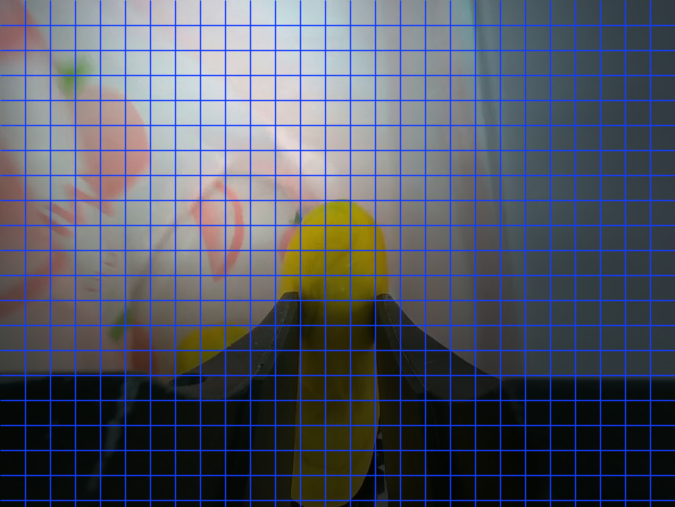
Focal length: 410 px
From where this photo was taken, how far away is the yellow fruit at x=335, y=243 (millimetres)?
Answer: Roughly 142 mm
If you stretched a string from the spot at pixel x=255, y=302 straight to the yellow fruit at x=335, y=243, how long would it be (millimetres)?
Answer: Roughly 175 mm
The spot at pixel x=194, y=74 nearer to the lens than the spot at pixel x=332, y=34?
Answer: Yes
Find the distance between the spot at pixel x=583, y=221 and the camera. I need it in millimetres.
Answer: Roughly 373 mm
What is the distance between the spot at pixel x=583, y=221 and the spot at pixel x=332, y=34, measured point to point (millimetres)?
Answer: Roughly 279 mm
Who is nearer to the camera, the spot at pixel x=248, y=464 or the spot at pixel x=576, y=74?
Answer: The spot at pixel x=248, y=464
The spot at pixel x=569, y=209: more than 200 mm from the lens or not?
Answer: Yes
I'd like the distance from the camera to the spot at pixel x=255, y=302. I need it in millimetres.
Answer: Roughly 301 mm
